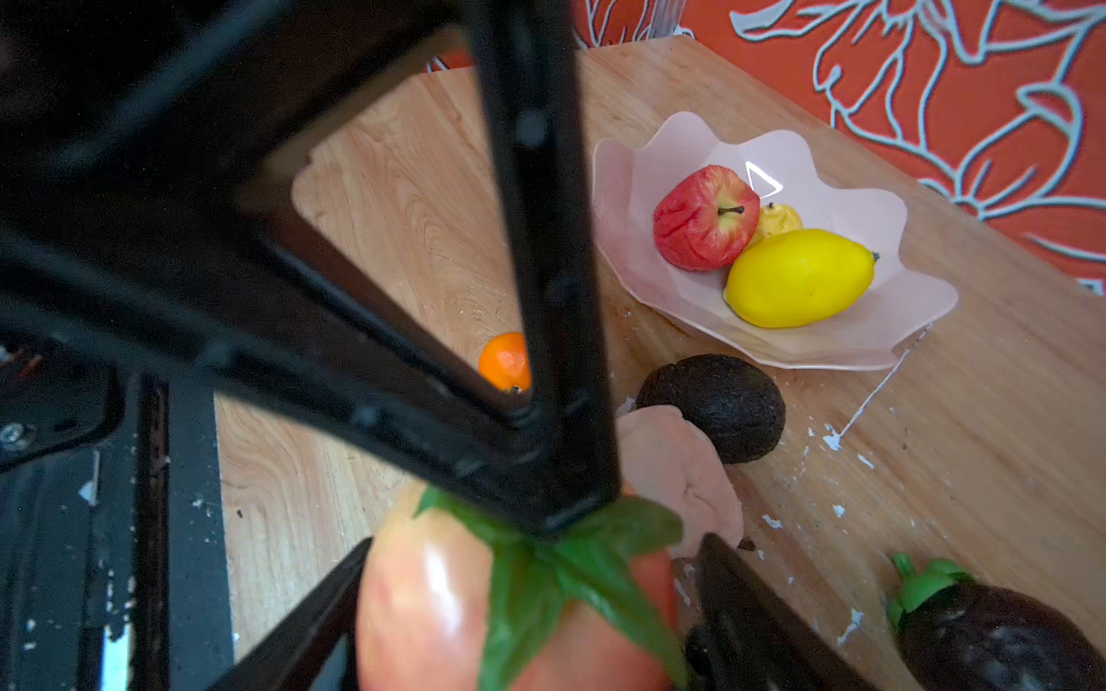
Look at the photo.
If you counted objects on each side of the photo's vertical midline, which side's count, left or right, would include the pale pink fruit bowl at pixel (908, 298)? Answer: right
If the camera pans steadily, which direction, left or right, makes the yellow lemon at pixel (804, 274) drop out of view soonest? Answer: left
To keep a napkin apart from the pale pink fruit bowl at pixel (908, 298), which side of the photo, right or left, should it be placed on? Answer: left
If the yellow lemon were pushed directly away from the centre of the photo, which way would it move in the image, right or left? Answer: right
